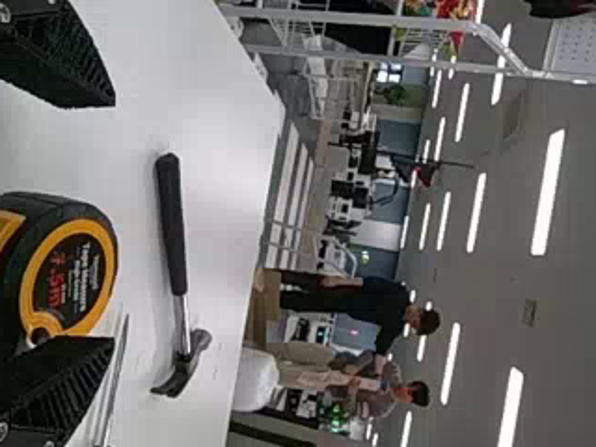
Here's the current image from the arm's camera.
Tell me by how much the point at x=263, y=274 is farther from the camera than the tape located at x=69, y=274. Reply in plain English.
3.3 metres more distance.
Tell me by how much the point at x=306, y=354 is farther from the camera than the point at x=218, y=62. Reply in plain English.
3.3 metres more distance.
Tell me by how much the point at x=414, y=125 is farther from the camera than the point at x=259, y=412. Reply in plain English.
7.4 metres more distance.
Tell me by how much the point at x=308, y=133 is farther from the camera than the point at x=582, y=177. Reply in plain English.
1.9 metres more distance.
